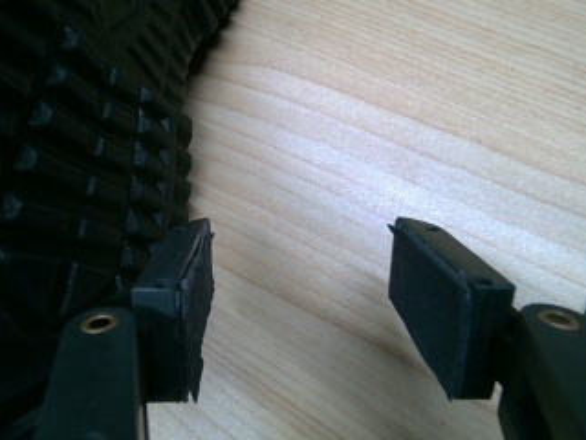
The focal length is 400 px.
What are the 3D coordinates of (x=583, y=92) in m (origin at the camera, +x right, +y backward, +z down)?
(0.095, -0.136, -0.042)

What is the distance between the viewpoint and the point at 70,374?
52 mm

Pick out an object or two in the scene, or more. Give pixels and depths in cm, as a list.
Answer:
- studded sole [19,138]: 7.7 cm

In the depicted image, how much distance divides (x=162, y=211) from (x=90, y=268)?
0.030 metres

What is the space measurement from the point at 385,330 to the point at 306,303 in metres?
0.024

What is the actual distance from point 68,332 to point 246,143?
0.097m

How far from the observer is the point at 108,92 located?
3.86 inches

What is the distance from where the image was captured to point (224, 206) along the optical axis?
137 mm

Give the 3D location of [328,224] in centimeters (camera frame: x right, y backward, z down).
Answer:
(1.1, -13.0, 0.2)

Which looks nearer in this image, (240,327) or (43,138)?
(43,138)

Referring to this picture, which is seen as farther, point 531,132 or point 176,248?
point 531,132

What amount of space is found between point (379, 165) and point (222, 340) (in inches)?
3.00

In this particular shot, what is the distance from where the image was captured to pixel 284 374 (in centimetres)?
11.7

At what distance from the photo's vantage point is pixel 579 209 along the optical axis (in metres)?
0.124

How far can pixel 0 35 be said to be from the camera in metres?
0.071

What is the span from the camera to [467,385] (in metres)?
0.073

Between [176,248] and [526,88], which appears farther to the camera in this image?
[526,88]

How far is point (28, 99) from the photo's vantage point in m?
0.078
